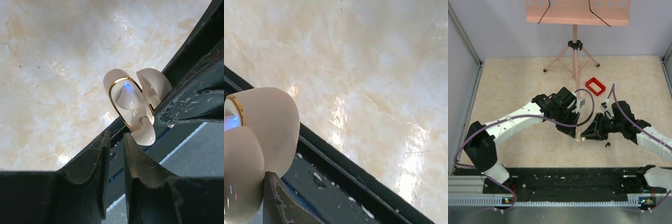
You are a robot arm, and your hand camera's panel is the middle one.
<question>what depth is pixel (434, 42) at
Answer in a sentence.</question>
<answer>Pixel (434, 42) is at a depth of 8.2 inches.</answer>
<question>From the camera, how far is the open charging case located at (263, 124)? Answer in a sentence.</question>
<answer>The z-distance from the camera to the open charging case located at (263, 124) is 5.4 inches.</answer>
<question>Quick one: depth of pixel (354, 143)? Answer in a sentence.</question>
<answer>By my estimate, pixel (354, 143) is 11.4 inches from the camera.</answer>
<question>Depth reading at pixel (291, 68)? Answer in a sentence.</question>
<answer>In this image, the depth of pixel (291, 68) is roughly 12.5 inches.</answer>
